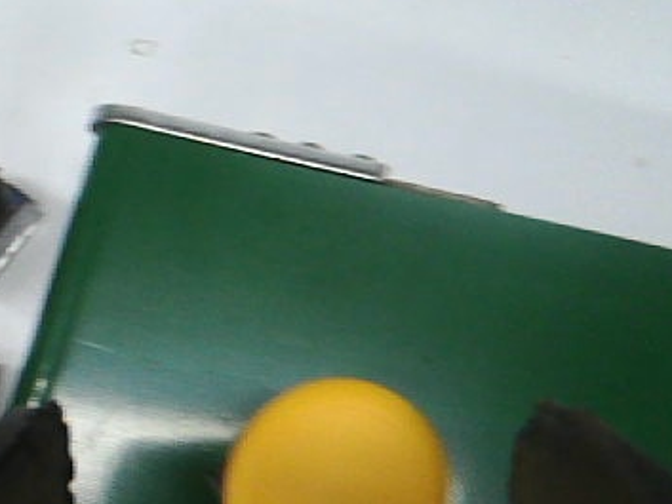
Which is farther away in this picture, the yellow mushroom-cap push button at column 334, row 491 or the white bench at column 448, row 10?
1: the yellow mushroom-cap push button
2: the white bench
2
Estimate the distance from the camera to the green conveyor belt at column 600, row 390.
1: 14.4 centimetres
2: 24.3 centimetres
2
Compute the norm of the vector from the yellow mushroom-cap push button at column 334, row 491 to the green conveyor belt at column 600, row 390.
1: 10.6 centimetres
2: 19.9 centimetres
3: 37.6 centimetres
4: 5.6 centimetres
1
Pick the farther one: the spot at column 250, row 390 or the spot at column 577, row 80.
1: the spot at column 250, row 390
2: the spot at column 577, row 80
2
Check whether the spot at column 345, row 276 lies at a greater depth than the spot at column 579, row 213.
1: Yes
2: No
2
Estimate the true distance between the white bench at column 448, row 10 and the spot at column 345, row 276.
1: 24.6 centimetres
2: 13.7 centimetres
2
